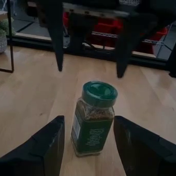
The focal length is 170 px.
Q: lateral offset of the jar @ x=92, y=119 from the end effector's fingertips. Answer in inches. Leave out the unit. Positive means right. 0.5
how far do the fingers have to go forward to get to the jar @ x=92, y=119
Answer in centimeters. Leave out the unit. 8.2
